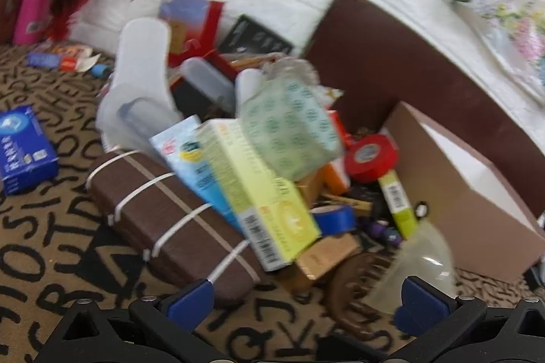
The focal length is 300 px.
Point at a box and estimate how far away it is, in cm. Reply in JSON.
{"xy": [495, 238], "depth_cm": 37.0}
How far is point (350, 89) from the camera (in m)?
0.495
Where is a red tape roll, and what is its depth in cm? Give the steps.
Pixel: (373, 155)
Opposite edges: (348, 174), (391, 142)
Span in pixels = √((391 - 348)² + (174 - 142)²) = 54 px
Physical span ≈ 7.0 cm
Depth = focal length × physical span / span in pixels = 300 × 7.0 / 54 = 38.9 cm
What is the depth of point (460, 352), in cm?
6.0
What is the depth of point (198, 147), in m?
0.230
